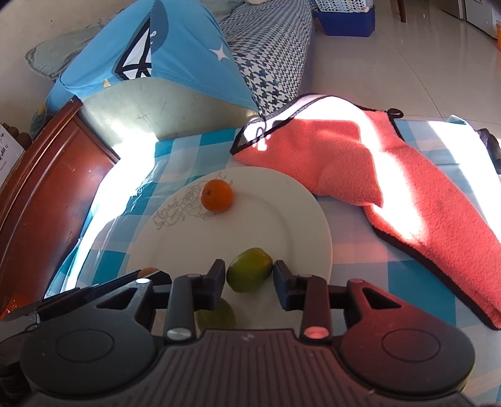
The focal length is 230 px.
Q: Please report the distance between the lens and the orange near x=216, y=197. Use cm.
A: I'd say 21.6 cm.
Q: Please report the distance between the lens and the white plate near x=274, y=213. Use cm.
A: I'd say 20.2 cm.
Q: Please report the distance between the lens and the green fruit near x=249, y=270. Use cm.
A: I'd say 13.7 cm.
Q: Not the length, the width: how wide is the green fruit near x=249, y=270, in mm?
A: About 32 mm across.
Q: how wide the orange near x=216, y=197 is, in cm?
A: 3.1 cm wide.
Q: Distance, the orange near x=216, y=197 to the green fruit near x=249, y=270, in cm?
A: Roughly 9.7 cm.
